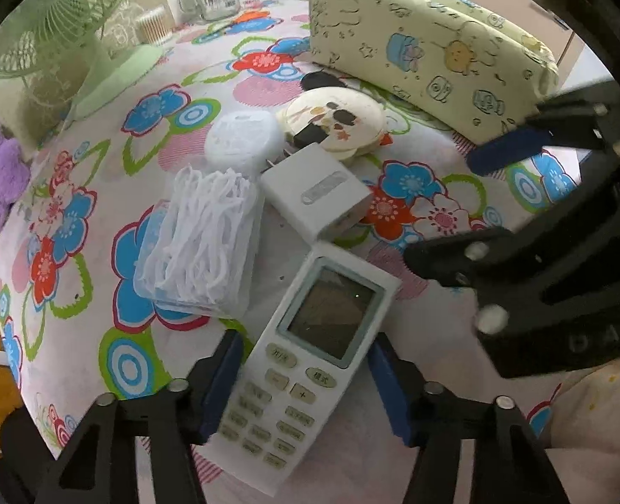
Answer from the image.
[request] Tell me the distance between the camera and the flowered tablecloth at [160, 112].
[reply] 19.8 centimetres
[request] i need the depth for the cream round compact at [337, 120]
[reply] 16.5 centimetres
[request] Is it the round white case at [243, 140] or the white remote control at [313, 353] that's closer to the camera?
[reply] The white remote control
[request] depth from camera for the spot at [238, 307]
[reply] 12.5 centimetres
